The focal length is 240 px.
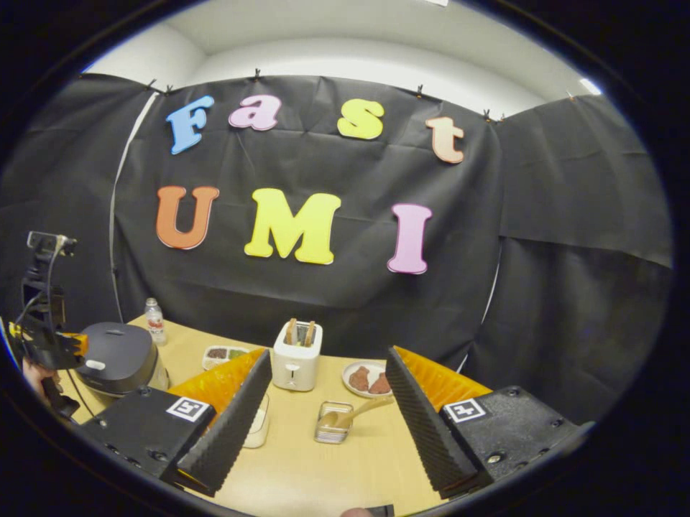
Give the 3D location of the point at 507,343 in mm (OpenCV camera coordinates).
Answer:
(697, 396, 739)

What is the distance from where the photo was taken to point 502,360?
2.408 ft

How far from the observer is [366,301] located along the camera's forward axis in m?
0.911

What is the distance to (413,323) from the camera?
931 millimetres

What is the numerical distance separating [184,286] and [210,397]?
0.982 meters

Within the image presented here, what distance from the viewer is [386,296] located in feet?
3.006

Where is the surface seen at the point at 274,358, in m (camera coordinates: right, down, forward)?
(-0.184, 0.305, 0.549)

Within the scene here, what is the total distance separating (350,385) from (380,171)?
904 mm

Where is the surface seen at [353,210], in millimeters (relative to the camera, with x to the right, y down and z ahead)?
(35, -220, 909)

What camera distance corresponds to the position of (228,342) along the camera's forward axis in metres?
0.759

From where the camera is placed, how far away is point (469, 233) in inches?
35.79

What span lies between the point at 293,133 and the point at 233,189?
376 mm

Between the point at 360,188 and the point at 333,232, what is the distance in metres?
0.235

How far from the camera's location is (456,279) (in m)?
0.917

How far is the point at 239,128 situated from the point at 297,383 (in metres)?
1.158

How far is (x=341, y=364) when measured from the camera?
29.46 inches

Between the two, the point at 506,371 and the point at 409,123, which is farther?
the point at 409,123

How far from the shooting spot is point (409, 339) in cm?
93.6

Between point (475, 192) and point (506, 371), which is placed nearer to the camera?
point (506, 371)

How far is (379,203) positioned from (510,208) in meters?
0.627
